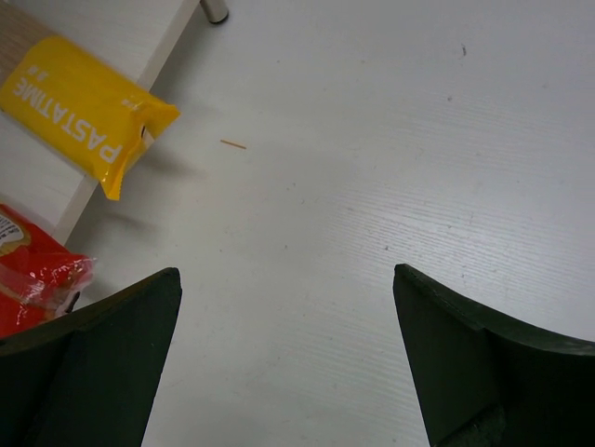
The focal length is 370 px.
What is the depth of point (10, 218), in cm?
27.6
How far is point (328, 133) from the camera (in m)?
0.348
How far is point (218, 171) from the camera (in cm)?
35.8
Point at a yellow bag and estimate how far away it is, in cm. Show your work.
Location: (81, 106)
Endpoints: (53, 145), (109, 68)
Span in pixels = √((109 − 53)² + (145 − 68)²) = 95 px
True span ≈ 7.6 cm
Depth = focal length × true span / span in pixels = 370 × 7.6 / 95 = 29.6 cm
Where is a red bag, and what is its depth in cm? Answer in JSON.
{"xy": [44, 277], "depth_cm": 24.5}
